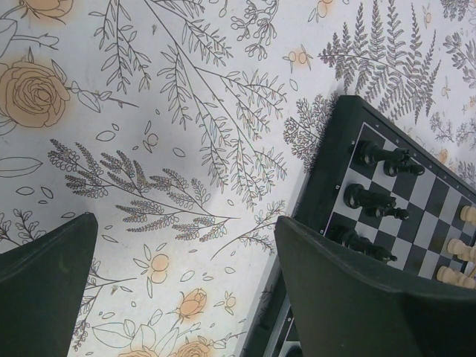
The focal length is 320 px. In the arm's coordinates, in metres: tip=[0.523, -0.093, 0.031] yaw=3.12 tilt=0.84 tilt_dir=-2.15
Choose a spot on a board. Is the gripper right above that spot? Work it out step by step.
Board: pixel (433, 193)
Where the gripper would land: (162, 209)
Gap right in the picture ≈ 0.260 m
Gap up in the picture ≈ -0.018 m, after correcting for the viewing angle (in raw pixels, the point is above the landing spot)
Picture right, in the arm's axes = (cos(yaw), sin(yaw)) = (cos(3.12), sin(3.12)) = (-1.000, 0.022)
Picture up, in the arm's axes = (-sin(yaw), cos(yaw)) = (-0.022, -1.000)
Move = gap right · picture right + gap up · picture up = 0.260 · (-1.000, 0.022) + (-0.018) · (-0.022, -1.000) = (-0.260, 0.024) m
Target = tip + move = (0.523, -0.093) + (-0.260, 0.024) = (0.263, -0.069) m
Length of the move = √((-0.260)² + 0.024²) = 0.261 m
Lined up (within 0.02 m)? 0.261 ≥ 0.02, so no
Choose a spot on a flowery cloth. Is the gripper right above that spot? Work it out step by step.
Flowery cloth: pixel (134, 111)
Where the gripper would land: (162, 209)
Gap right in the picture ≈ -0.014 m
Gap up in the picture ≈ 0.051 m
Picture right, in the arm's axes = (cos(yaw), sin(yaw)) = (cos(3.12), sin(3.12)) = (-1.000, 0.022)
Picture up, in the arm's axes = (-sin(yaw), cos(yaw)) = (-0.022, -1.000)
Move = gap right · picture right + gap up · picture up = -0.014 · (-1.000, 0.022) + 0.051 · (-0.022, -1.000) = (0.013, -0.051) m
Target = tip + move = (0.523, -0.093) + (0.013, -0.051) = (0.536, -0.144) m
Length of the move = √(0.013² + (-0.051)²) = 0.053 m
Lined up (within 0.02 m)? 0.053 ≥ 0.02, so no
